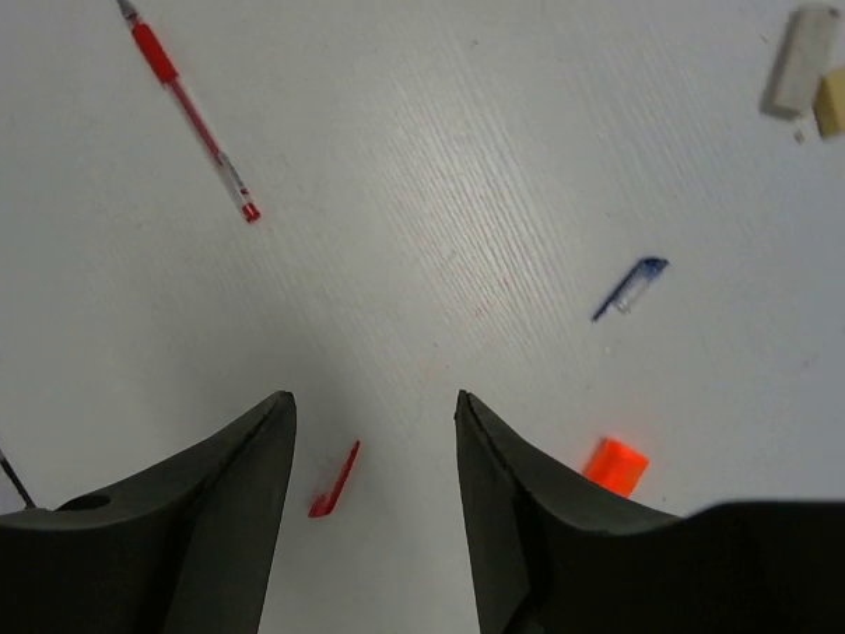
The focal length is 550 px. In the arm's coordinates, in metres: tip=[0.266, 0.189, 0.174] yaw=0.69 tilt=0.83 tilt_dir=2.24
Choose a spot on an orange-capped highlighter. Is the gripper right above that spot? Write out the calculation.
Orange-capped highlighter: pixel (616, 468)
Going straight down, the gripper lands at: (379, 357)
Offset right in the image: about 0.134 m
Offset up in the image: about -0.060 m
Image right, in the arm's axes = (cos(yaw), sin(yaw)) = (cos(0.69), sin(0.69)) = (0.771, 0.637)
Image up, in the arm's axes = (-sin(yaw), cos(yaw)) = (-0.637, 0.771)
Move = offset right * image right + offset up * image up = 0.134 * (0.771, 0.637) + (-0.060) * (-0.637, 0.771) = (0.142, 0.039) m
Goal = tip + move = (0.266, 0.189) + (0.142, 0.039) = (0.408, 0.228) m
Distance to move = sqrt(0.142^2 + 0.039^2) = 0.147 m
Lined up (within 0.02 m)? 0.147 >= 0.02, so no
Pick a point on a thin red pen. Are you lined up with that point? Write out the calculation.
Thin red pen: pixel (162, 66)
Going straight down, the gripper lands at: (379, 357)
Offset right in the image: about -0.116 m
Offset up in the image: about 0.154 m
Image right, in the arm's axes = (cos(yaw), sin(yaw)) = (cos(0.69), sin(0.69)) = (0.771, 0.637)
Image up, in the arm's axes = (-sin(yaw), cos(yaw)) = (-0.637, 0.771)
Move = offset right * image right + offset up * image up = -0.116 * (0.771, 0.637) + 0.154 * (-0.637, 0.771) = (-0.188, 0.045) m
Goal = tip + move = (0.266, 0.189) + (-0.188, 0.045) = (0.078, 0.234) m
Distance to move = sqrt((-0.188)^2 + 0.045^2) = 0.193 m
Lined up (within 0.02 m)? 0.193 >= 0.02, so no
